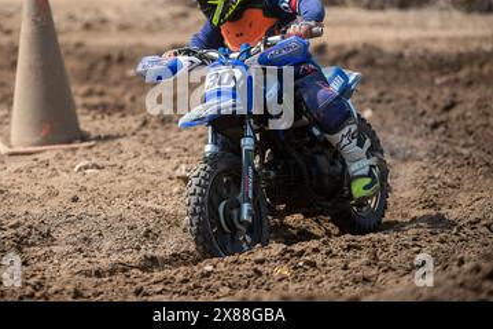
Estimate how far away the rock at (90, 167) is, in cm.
1932.8
